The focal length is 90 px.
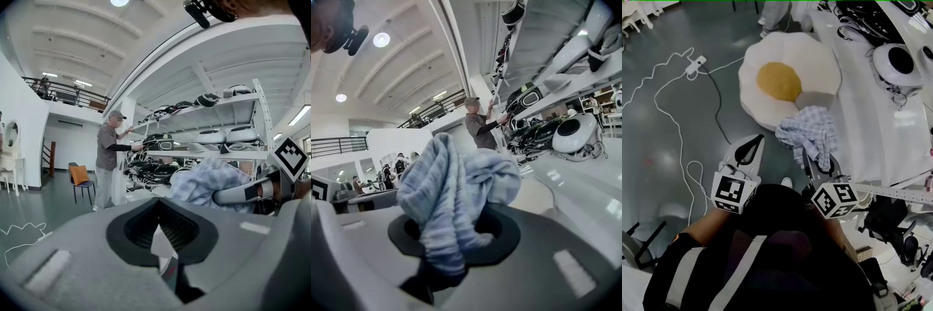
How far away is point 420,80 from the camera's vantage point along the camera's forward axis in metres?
4.138

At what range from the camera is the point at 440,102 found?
4.084m

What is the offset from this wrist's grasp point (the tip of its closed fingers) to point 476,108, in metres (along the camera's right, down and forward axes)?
(0.187, -0.783, 1.234)

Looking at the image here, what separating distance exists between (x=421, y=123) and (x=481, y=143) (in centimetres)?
416.4

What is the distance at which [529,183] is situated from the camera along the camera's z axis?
2.672 ft

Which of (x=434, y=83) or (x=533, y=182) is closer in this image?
(x=533, y=182)

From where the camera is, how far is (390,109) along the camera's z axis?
489.3 cm

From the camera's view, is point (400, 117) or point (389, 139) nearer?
point (389, 139)

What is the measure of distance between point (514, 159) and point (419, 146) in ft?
9.300

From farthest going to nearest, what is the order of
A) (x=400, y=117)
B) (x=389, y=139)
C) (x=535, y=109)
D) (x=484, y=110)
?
(x=400, y=117), (x=389, y=139), (x=484, y=110), (x=535, y=109)

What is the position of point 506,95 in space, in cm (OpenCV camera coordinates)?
(63.9, -90.6, 121.5)

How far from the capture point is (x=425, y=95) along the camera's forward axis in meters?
5.468

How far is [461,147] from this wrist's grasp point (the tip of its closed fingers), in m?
4.947

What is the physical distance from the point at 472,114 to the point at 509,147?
0.779 metres

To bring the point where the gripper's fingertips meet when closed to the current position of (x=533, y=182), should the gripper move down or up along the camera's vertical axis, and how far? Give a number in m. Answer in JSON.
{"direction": "down", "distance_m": 0.209}

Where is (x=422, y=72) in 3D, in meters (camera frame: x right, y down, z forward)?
(-2.369, -4.701, 3.730)

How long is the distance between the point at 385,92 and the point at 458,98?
4471 millimetres

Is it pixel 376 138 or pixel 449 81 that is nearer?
pixel 376 138

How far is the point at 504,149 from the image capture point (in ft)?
5.584

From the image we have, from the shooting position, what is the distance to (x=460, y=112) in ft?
12.996

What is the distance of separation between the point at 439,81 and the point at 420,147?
16.494 feet

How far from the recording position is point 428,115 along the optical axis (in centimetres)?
421.3

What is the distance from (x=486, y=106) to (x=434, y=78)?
5303mm

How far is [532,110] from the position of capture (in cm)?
55.2

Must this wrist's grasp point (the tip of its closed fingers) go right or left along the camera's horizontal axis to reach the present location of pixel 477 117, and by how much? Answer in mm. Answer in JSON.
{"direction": "right", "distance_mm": 200}

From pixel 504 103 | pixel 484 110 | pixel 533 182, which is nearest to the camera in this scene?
pixel 533 182

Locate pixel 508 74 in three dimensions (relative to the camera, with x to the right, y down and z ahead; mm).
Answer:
(415, -745, 654)
